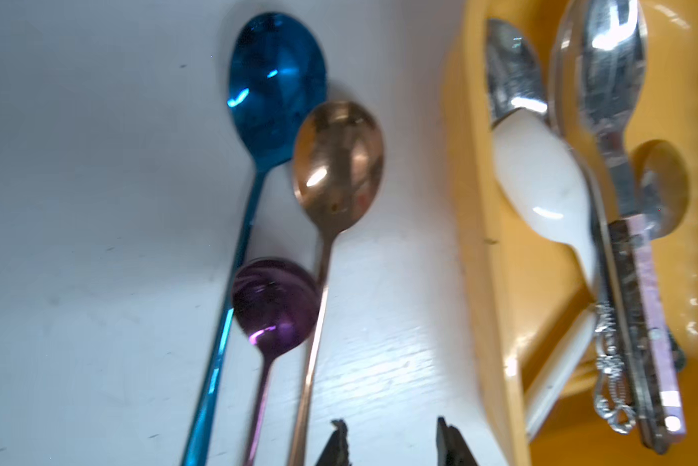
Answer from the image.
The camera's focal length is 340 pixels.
<question>To put the blue handle at the image centre by sliding the object itself, should it move left or right?</question>
<answer>right</answer>
<question>Of the right or left border of the picture, which does the blue handle sit away from?</question>
<answer>right</answer>
